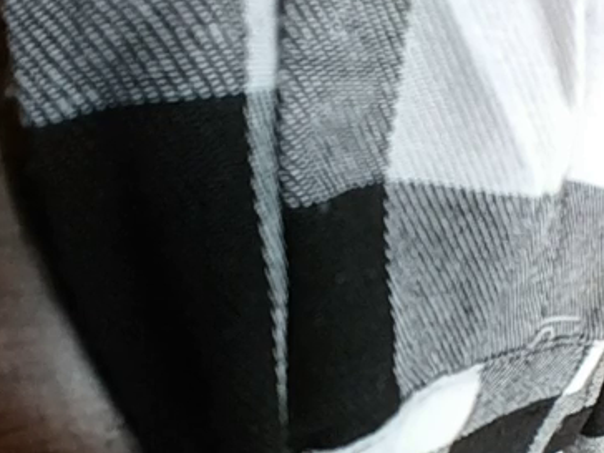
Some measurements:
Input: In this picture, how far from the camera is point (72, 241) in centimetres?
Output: around 4.9 centimetres
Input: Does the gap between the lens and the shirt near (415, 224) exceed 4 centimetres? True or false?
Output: true
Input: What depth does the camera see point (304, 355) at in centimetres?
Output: around 5.9 centimetres
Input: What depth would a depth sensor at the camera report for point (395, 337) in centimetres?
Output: around 6.7 centimetres
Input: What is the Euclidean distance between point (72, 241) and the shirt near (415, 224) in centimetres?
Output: around 3.8 centimetres
